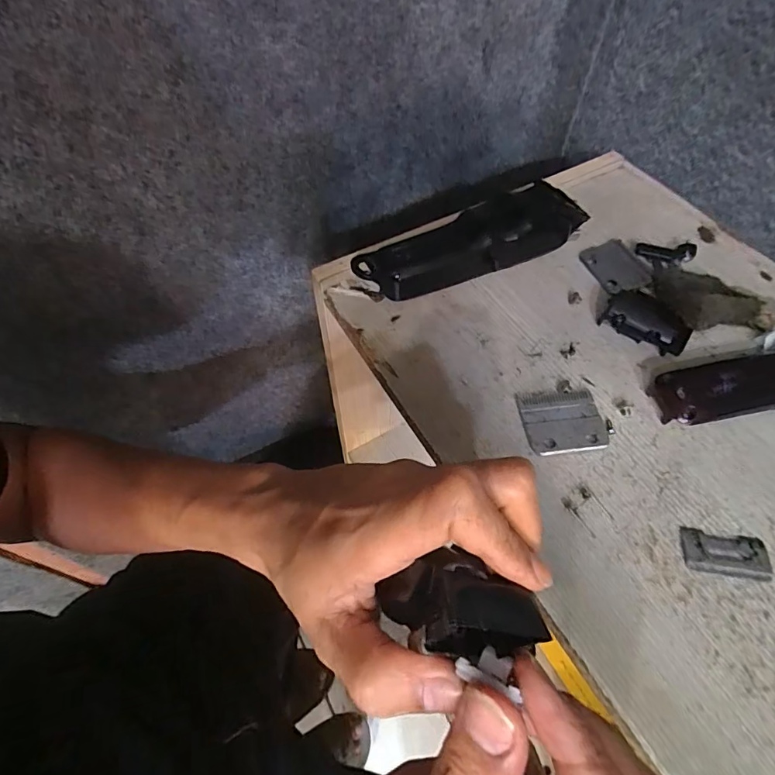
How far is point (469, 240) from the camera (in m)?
0.309
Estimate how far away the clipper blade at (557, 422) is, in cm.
28.0
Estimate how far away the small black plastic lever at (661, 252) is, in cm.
35.2
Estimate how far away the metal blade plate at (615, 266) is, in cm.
35.0
